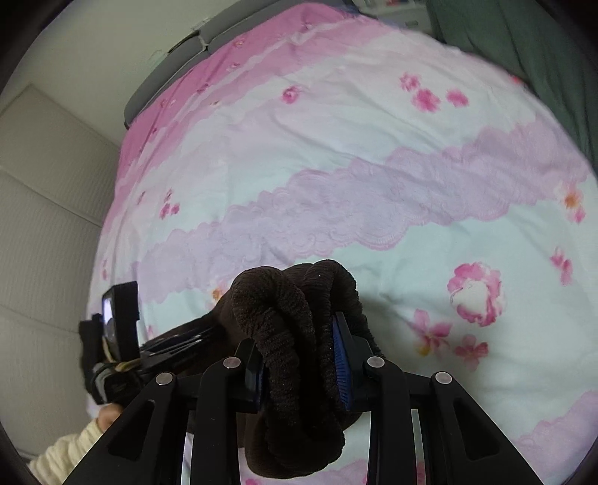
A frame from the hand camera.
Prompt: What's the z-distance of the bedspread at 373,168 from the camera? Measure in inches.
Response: In this image, the depth of the bedspread at 373,168 is roughly 10.6 in.

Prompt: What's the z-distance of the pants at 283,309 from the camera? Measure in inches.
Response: In this image, the depth of the pants at 283,309 is roughly 3.6 in.

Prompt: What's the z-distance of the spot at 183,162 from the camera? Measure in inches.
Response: In this image, the depth of the spot at 183,162 is roughly 20.6 in.

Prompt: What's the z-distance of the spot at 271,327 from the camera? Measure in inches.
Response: In this image, the depth of the spot at 271,327 is roughly 3.3 in.

